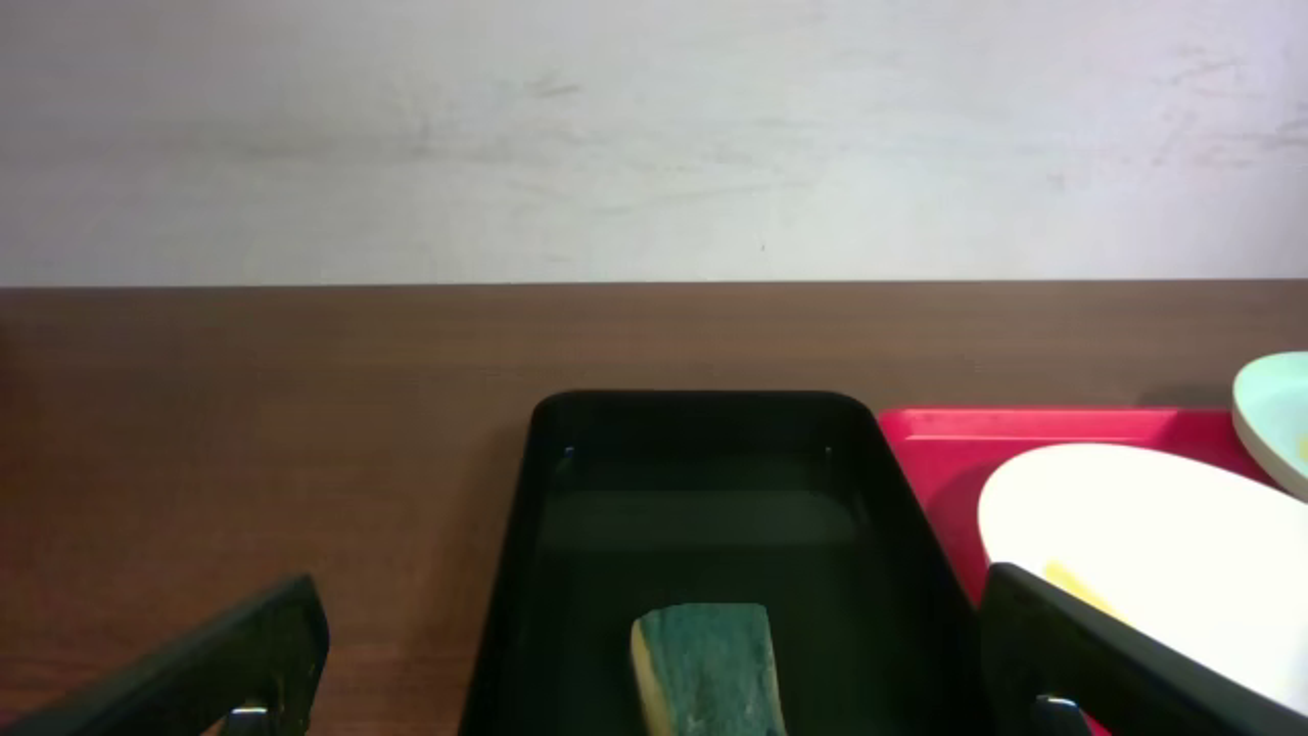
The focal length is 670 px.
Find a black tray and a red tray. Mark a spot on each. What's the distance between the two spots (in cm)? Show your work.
Black tray: pixel (706, 497), depth ~ 36.4 cm
Red tray: pixel (951, 442), depth ~ 41.1 cm
Gap across the image ~ 15.8 cm
Depth gap = 41.1 - 36.4 = 4.7 cm
Straight-line distance = sqrt(gap across the image**2 + depth gap**2) = sqrt(15.8**2 + 4.7**2) = 16.5 cm
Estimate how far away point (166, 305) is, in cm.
57.8
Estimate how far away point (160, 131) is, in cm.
55.0
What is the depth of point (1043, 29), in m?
0.541
